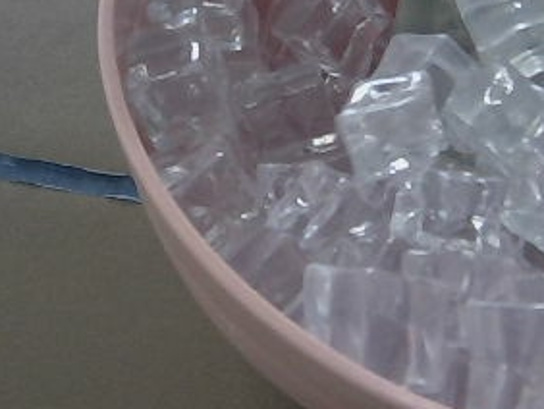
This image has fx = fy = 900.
**i need the depth for point (440, 101)
I need it in cm.**
21.2 cm

**Tell me: point (151, 259) or point (166, 64), which is nearer the camera?**
point (166, 64)

**Which sits further from the lens, point (95, 255) or point (357, 307)?**
point (95, 255)

**Where along the depth axis is point (238, 164), counting from the camera, in cm?**
22.9 cm

**Looking at this photo, what's the depth of point (78, 363), in cm?**
26.6 cm

**Checking: how far is point (238, 164) from point (166, 64), in cm?**
3.1 cm

